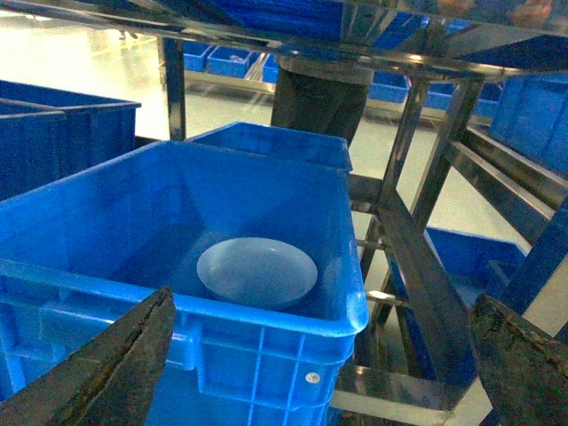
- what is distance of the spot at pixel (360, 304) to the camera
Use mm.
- 256 mm.
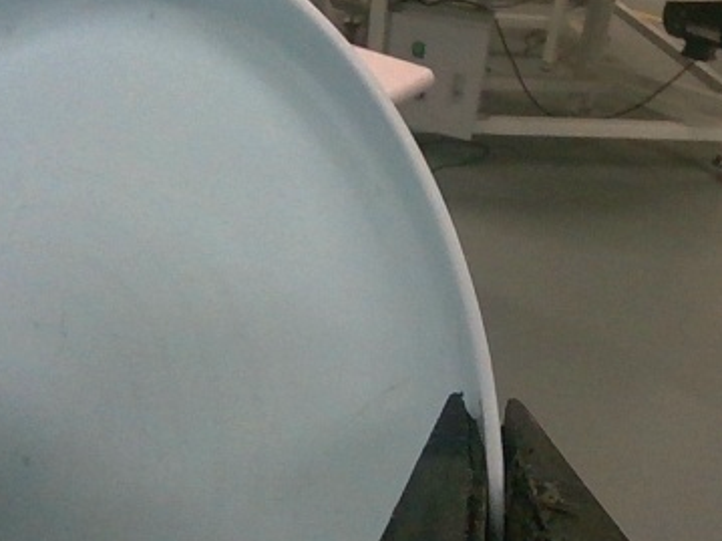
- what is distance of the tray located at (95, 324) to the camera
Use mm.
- 137 mm.
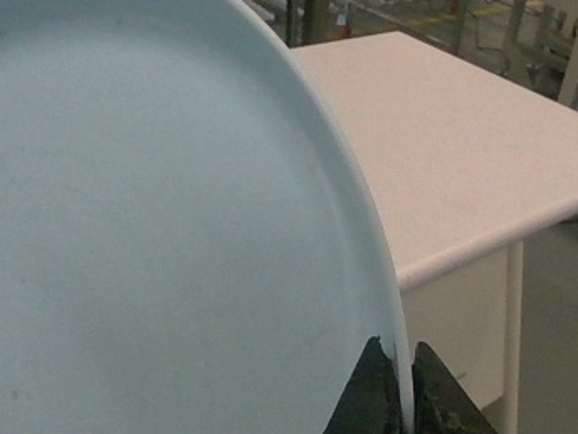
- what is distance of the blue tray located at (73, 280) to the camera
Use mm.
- 137 mm.
